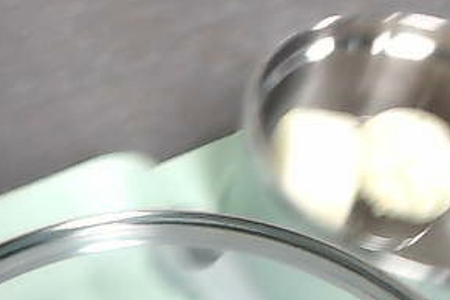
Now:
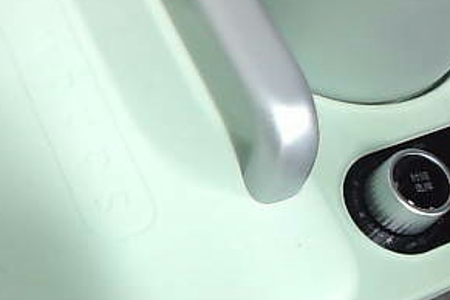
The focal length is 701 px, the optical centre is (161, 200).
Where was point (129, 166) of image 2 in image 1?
out of view
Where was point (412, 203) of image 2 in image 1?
out of view
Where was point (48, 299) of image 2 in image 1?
out of view
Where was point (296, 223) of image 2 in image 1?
out of view
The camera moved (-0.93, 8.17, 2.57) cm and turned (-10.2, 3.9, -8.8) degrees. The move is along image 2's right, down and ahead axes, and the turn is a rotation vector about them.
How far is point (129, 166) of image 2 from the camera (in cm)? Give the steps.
Match in image 1: out of view, so can't triangulate
Depth by eye ≈ 25.8 cm
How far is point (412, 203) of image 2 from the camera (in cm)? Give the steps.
Match in image 1: out of view, so can't triangulate
Depth by eye ≈ 29.4 cm
